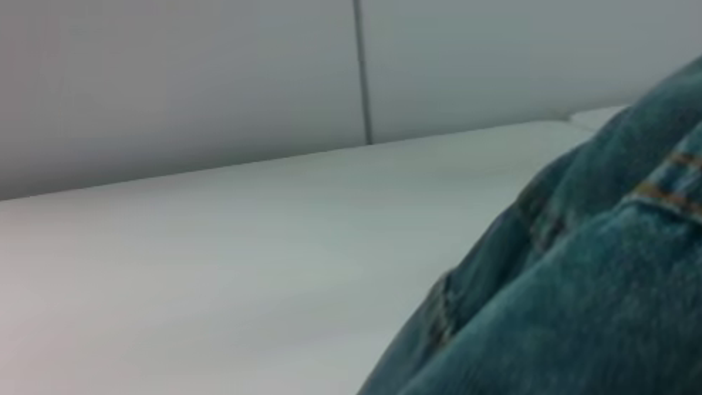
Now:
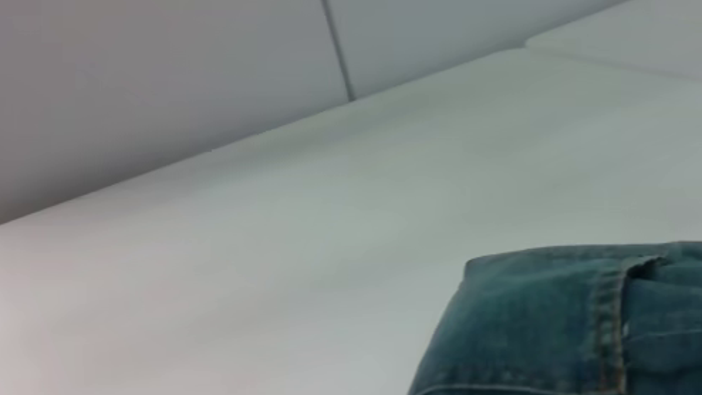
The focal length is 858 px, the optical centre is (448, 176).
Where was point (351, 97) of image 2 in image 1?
[371, 141]
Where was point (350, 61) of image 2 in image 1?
[374, 102]
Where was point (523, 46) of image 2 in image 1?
[567, 119]
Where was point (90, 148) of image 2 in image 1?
[64, 146]
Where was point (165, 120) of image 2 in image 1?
[156, 129]
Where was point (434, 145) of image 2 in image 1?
[450, 218]
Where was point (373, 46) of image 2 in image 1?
[402, 89]
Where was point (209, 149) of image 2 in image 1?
[199, 171]
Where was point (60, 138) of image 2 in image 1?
[33, 129]
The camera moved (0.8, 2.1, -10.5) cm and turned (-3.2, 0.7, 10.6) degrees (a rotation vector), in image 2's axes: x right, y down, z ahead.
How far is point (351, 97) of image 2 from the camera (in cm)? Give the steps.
In image 1: (371, 141)
Lens distortion: small
With the camera's turn undone = (371, 141) rotated by (3.2, -0.7, -10.6) degrees = (351, 109)
Parallax in y = 109 - 97 = 12 px
Pixels from centre = 109 - 176 = -67 px
Depth = (focal length · move down - pixels from centre · move ahead) / parallax = (858 · 2.1 - (-67) · (-10.5)) / 12 = (1801.8 - 703.5) / 12 = 1098.3 / 12 = 91.5 cm
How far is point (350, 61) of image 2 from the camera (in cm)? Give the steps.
In image 1: (374, 102)
Lens distortion: small
With the camera's turn undone = (374, 102) rotated by (3.2, -0.7, -10.6) degrees = (346, 70)
Parallax in y = 70 - 61 = 9 px, too small to triangulate
Depth by eye ≈ 91.2 cm
